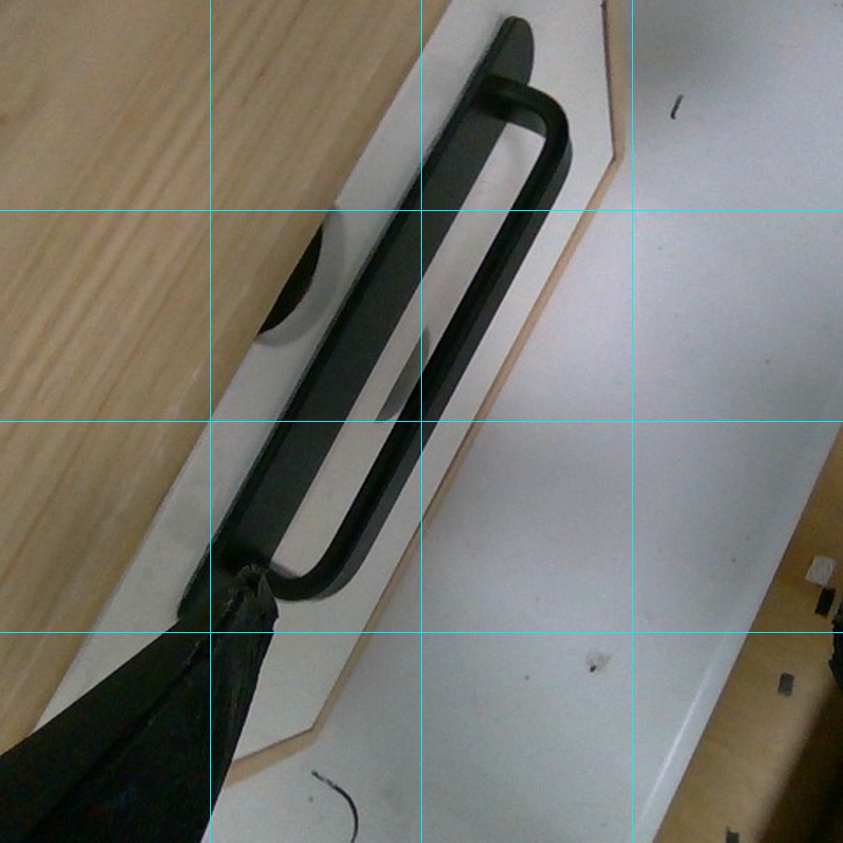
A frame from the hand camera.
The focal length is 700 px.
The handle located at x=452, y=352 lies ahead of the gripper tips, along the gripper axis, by 10.6cm.
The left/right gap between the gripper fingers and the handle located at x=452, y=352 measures 1.6cm to the left.
